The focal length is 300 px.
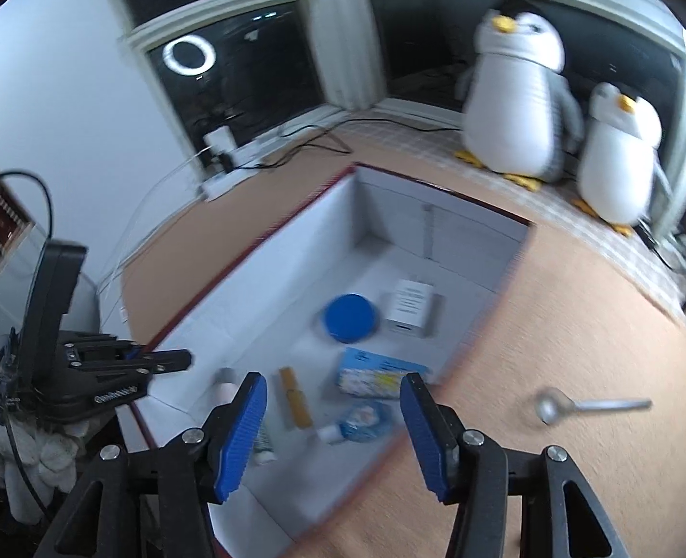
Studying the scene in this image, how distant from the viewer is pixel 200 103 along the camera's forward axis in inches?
18.49

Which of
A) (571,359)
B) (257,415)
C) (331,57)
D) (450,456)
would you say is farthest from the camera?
(331,57)

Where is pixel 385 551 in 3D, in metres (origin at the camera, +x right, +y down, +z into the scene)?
(0.035, 0.207, 0.155)

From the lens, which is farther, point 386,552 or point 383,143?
point 383,143

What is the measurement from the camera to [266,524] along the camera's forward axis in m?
0.172

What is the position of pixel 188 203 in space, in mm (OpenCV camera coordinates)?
(-310, -157, 531)

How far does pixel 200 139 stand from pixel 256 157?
12.3cm

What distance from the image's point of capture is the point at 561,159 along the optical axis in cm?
33.8

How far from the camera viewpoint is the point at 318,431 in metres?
0.221

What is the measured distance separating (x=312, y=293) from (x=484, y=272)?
0.604 ft

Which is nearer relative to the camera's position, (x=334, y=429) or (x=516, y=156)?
(x=334, y=429)

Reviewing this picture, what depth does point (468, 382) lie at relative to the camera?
23.3cm

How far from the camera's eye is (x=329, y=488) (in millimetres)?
198

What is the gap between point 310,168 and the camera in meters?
0.516

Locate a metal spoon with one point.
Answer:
(586, 406)

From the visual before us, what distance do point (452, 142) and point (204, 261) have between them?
48.4cm

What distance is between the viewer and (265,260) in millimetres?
264

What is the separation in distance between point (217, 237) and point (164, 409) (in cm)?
29.1
